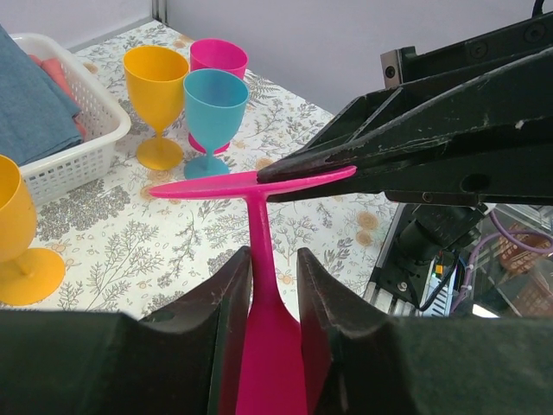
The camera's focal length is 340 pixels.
Q: What's the z-distance of the white basket near <50, 176> from the camera?
A: 0.413 metres.
Q: Fingertips to the patterned cloth near <135, 250>: how far?
A: 0.359 metres.
Q: Tell me whether the white basket near <50, 176> is left or right of the end effector.
A: Left.
